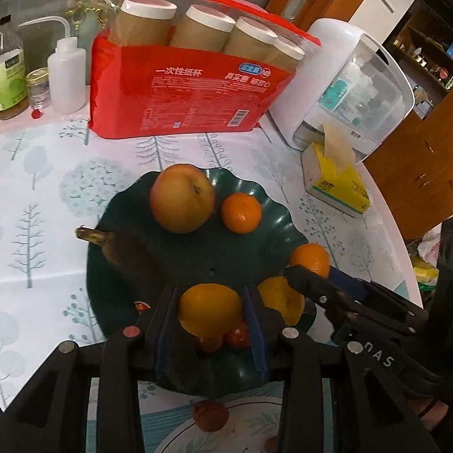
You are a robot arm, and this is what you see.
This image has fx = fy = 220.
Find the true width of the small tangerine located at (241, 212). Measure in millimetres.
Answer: 47 millimetres
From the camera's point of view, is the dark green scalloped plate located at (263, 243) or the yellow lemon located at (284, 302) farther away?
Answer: The dark green scalloped plate
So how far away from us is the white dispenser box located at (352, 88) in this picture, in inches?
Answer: 12.2 inches
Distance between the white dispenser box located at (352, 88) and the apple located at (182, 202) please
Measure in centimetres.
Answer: 44.7 centimetres
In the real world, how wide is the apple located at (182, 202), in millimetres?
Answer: 63 millimetres
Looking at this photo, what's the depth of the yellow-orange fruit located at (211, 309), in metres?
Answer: 0.103 metres
